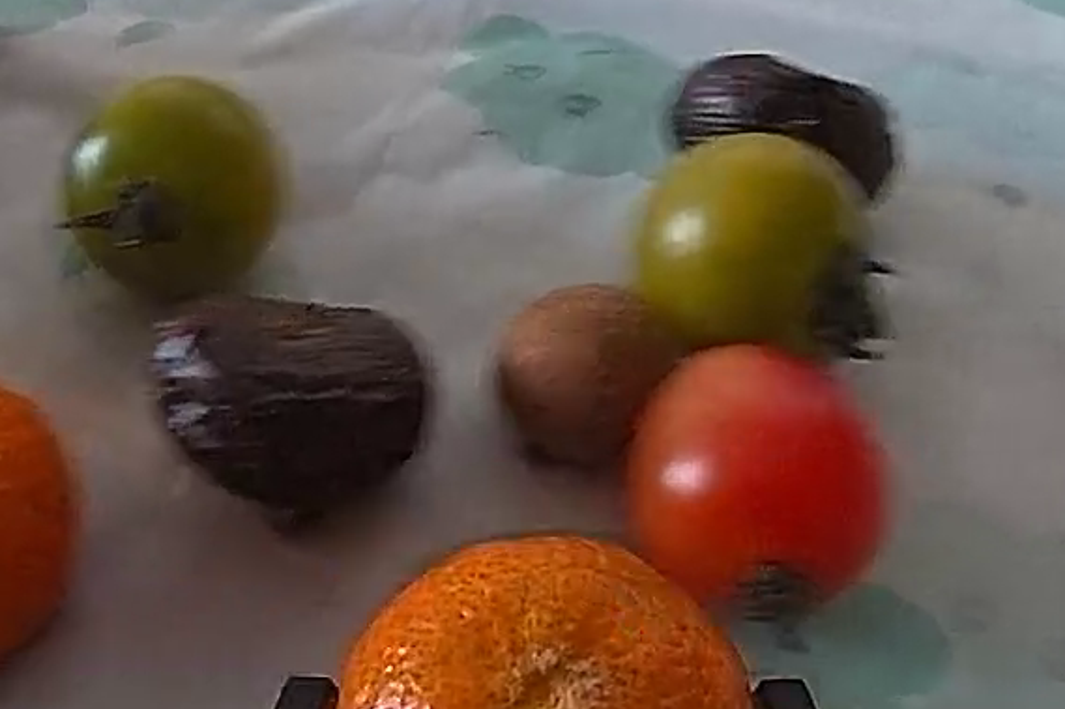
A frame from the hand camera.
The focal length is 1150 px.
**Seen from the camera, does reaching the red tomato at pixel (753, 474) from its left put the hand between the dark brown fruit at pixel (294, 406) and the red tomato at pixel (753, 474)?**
yes

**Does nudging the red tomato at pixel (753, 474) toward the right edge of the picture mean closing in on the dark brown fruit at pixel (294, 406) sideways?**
no

